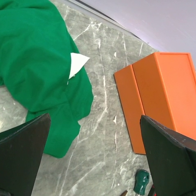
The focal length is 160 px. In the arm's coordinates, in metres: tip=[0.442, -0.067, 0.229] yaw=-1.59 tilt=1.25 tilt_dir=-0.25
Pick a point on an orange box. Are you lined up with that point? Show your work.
Orange box: at (167, 94)
Spot straight below the gripper: (37, 133)
Error right in the picture ≈ 0.216 m
Error up in the picture ≈ 0.084 m
Picture right, in the arm's axes = (cos(yaw), sin(yaw)) = (cos(-1.59), sin(-1.59)) = (-0.019, -1.000)
Picture up, in the arm's axes = (-sin(yaw), cos(yaw)) = (1.000, -0.019)
Move = error right · picture right + error up · picture up = 0.216 · (-0.019, -1.000) + 0.084 · (1.000, -0.019) = (0.080, -0.218) m
Target = tip + move = (0.442, -0.067) + (0.080, -0.218) = (0.522, -0.285) m
Length of the move = √(0.080² + (-0.218)²) = 0.232 m
Lined up (within 0.02 m)? 0.232 ≥ 0.02, so no
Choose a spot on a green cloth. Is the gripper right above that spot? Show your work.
Green cloth: at (24, 61)
Spot straight below the gripper: (37, 133)
Error right in the picture ≈ -0.051 m
Error up in the picture ≈ 0.119 m
Picture right, in the arm's axes = (cos(yaw), sin(yaw)) = (cos(-1.59), sin(-1.59)) = (-0.019, -1.000)
Picture up, in the arm's axes = (-sin(yaw), cos(yaw)) = (1.000, -0.019)
Move = error right · picture right + error up · picture up = -0.051 · (-0.019, -1.000) + 0.119 · (1.000, -0.019) = (0.120, 0.049) m
Target = tip + move = (0.442, -0.067) + (0.120, 0.049) = (0.562, -0.018) m
Length of the move = √(0.120² + 0.049²) = 0.130 m
Lined up (within 0.02 m)? 0.130 ≥ 0.02, so no
